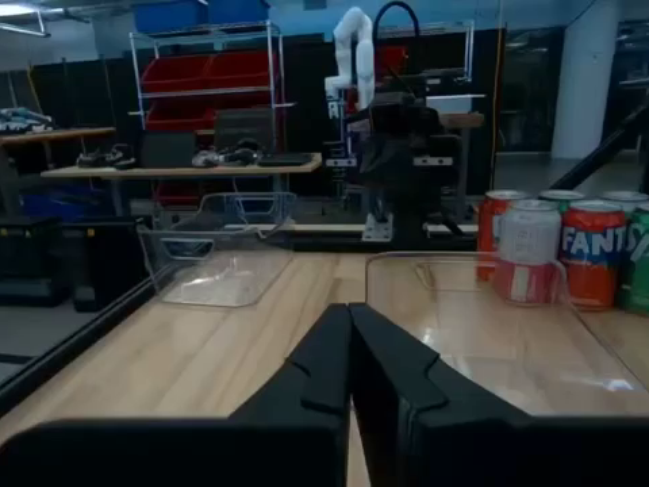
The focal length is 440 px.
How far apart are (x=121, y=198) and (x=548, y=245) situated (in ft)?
10.445

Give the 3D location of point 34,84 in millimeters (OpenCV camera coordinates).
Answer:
(-2703, -1482, 3931)

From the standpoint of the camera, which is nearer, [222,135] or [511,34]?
[222,135]

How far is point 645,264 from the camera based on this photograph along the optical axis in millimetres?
497

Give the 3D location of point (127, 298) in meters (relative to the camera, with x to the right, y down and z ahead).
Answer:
(-0.270, 0.075, 0.586)

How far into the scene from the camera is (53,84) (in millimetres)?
3913

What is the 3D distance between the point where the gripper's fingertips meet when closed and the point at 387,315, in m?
0.443

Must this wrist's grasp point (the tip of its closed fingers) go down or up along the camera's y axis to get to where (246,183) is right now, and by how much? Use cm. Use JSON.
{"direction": "up", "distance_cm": 41.6}

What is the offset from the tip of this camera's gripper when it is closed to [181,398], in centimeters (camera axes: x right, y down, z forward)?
(-13.7, 12.3, 28.7)

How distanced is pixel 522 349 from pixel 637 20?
484.1cm

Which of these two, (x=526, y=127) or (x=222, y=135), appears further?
(x=526, y=127)

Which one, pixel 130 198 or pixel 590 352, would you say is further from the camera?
pixel 130 198

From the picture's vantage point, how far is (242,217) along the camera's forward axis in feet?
2.331

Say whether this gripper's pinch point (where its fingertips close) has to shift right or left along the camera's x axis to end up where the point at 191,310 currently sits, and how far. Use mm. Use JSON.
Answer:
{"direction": "left", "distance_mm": 182}

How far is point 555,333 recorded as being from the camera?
1.595ft

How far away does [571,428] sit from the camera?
0.116 feet

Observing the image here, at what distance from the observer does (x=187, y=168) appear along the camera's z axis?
101.73 inches

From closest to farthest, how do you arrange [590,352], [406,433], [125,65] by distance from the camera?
[406,433] < [590,352] < [125,65]

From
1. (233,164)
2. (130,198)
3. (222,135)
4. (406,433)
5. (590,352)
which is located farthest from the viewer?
(130,198)

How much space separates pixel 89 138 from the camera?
365.8cm

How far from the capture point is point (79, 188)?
3.269 meters

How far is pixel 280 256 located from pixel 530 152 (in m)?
4.203

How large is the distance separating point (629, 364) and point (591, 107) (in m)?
4.495

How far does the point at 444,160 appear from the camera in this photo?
0.547 m

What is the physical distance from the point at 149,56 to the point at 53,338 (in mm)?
2601

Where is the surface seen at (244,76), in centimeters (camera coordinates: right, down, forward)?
(-64.8, -133.7, 348.7)

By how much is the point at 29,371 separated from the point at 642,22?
5.175 meters
